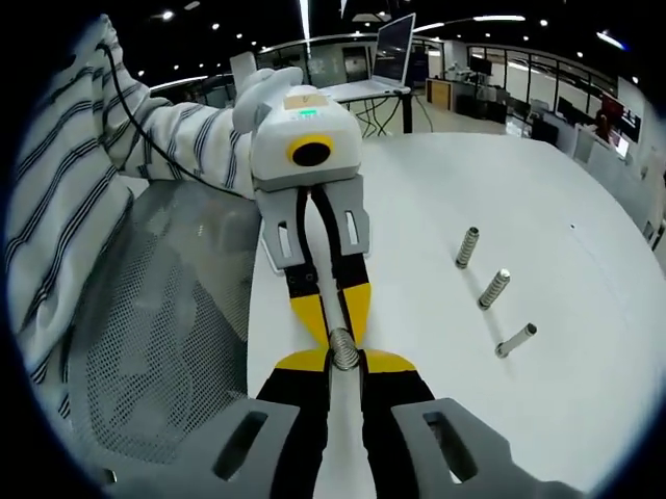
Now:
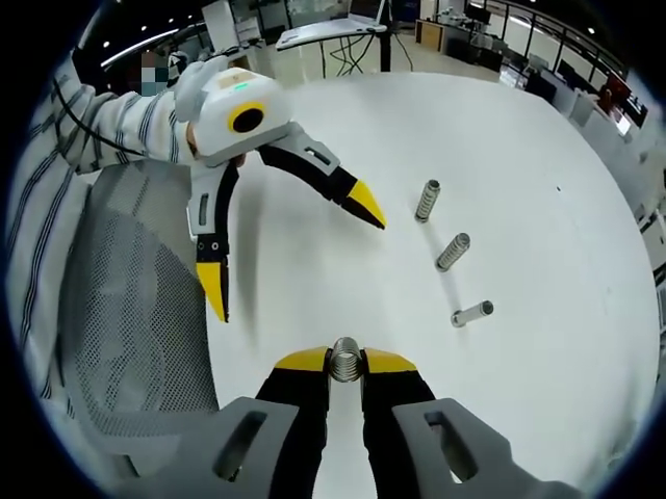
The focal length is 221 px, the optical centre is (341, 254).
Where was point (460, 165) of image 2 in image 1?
[487, 215]
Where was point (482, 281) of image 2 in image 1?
[522, 315]
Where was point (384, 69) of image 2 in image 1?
[406, 130]
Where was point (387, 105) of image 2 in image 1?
[417, 164]
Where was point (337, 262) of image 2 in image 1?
[387, 306]
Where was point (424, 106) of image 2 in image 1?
[449, 163]
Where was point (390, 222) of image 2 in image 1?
[433, 269]
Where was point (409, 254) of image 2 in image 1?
[453, 296]
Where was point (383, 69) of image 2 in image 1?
[405, 130]
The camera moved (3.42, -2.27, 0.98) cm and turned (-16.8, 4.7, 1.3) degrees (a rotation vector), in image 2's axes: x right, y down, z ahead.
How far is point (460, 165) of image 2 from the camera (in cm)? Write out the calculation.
In image 1: (487, 215)
Lens distortion: too large to triangulate
Depth ≈ 27.2 cm
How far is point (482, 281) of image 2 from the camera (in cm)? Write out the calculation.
In image 1: (522, 315)
Lens distortion: too large to triangulate
Depth ≈ 20.1 cm
